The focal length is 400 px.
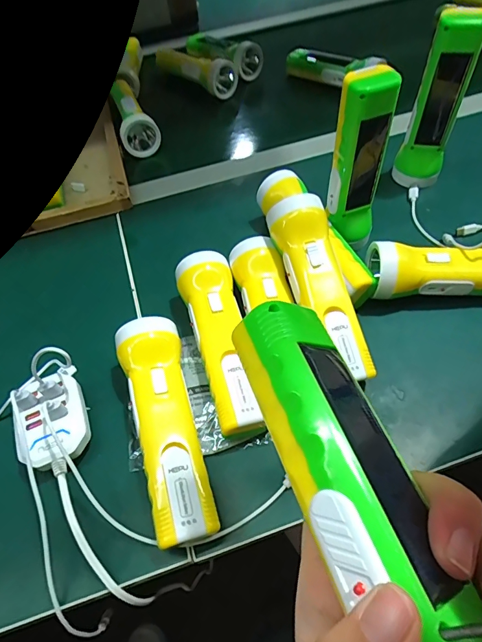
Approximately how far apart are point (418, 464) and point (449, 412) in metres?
0.053

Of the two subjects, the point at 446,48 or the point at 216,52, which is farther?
the point at 216,52

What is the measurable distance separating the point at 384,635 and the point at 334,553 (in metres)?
0.025

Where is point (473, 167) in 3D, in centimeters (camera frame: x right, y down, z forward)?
(27.5, -18.1, 47.5)

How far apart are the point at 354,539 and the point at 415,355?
263mm

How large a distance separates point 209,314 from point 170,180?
26.9cm

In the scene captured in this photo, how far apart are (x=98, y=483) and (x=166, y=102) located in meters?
0.644

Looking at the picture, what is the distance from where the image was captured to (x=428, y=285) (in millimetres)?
361

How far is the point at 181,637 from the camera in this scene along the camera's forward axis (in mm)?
850

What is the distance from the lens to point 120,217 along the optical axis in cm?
49.5

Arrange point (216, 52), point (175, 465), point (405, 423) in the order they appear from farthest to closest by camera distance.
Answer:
point (216, 52) > point (405, 423) > point (175, 465)

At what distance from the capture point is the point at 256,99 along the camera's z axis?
0.693 meters

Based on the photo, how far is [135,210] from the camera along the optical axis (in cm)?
50.4

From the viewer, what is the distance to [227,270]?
0.381 meters

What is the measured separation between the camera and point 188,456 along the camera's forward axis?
0.932 ft

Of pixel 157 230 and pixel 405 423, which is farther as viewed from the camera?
pixel 157 230

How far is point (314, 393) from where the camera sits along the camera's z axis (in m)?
0.147

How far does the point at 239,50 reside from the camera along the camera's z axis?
65.7cm

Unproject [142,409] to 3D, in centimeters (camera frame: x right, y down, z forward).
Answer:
(-7.4, 6.6, 29.9)

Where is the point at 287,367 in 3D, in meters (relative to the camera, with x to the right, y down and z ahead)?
(0.018, 0.018, 0.156)

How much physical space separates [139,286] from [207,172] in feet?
0.692

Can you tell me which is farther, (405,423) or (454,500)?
(405,423)

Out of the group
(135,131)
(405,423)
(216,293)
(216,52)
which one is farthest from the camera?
(216,52)
